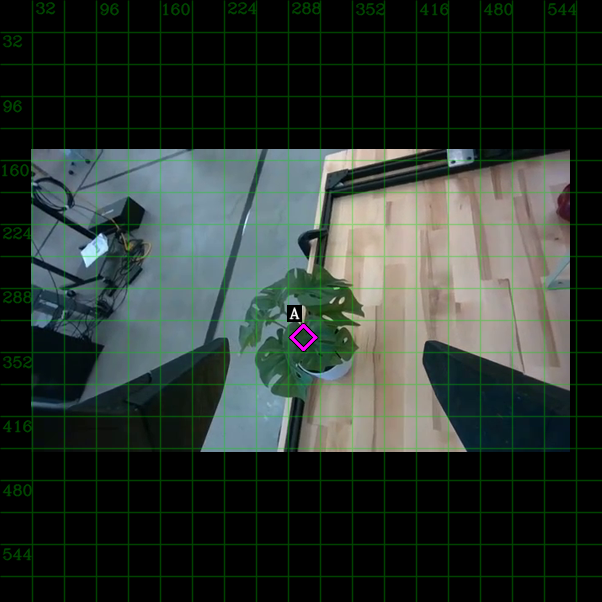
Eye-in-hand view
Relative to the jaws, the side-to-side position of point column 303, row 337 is ten millimetres to the left.
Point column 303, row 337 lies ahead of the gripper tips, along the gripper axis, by two hundred twenty-five millimetres.
